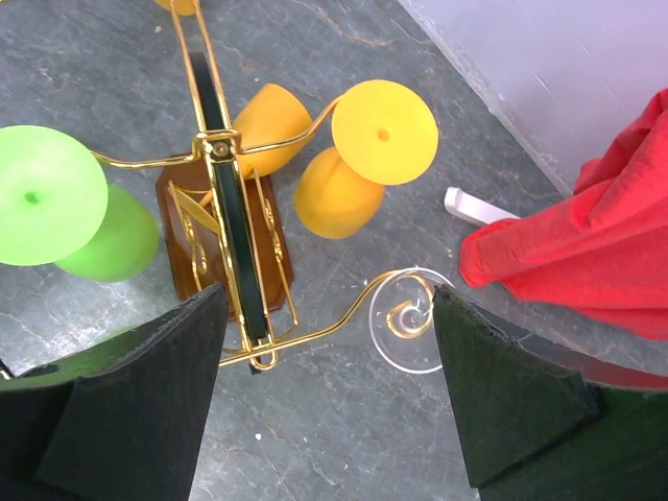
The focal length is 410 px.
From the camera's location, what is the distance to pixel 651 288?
0.399m

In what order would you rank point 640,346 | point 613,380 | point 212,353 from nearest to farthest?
point 613,380 < point 212,353 < point 640,346

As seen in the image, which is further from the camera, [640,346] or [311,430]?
[640,346]

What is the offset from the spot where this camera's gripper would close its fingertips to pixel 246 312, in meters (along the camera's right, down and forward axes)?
(-0.051, 0.020, 0.099)

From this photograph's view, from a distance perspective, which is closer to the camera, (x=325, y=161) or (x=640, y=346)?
(x=325, y=161)

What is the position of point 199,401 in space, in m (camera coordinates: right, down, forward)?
(-0.039, 0.044, 0.118)

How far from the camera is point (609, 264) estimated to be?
1.356 feet

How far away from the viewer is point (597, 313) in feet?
1.667

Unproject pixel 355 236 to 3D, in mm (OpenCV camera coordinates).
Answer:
(29, -20, 541)

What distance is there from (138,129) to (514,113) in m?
0.525

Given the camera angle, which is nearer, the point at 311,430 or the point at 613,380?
the point at 613,380

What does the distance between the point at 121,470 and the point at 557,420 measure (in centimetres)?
7.9

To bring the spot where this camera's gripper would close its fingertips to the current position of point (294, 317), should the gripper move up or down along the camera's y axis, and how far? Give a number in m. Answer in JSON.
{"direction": "down", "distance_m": 0.062}

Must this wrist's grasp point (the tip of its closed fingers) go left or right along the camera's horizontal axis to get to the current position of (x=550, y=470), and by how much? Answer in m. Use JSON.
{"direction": "right", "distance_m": 0.041}

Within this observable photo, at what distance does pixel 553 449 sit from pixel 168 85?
22.86 inches

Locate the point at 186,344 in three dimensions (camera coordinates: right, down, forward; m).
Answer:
(-0.039, 0.025, 0.107)

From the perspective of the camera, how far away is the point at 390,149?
0.271 metres

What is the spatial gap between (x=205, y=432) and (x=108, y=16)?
1.772ft

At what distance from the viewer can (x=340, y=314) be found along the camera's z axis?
51.8 cm

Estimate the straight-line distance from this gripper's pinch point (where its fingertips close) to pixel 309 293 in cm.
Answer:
36.8

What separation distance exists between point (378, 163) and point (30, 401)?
23.9 centimetres

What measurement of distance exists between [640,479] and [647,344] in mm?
702

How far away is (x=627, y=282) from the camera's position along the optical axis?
0.413 metres

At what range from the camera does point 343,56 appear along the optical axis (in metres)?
0.587

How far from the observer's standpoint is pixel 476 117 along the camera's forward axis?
614 mm

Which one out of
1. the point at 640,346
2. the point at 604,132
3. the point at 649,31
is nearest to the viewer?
the point at 649,31

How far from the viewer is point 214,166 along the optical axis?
8.88 inches
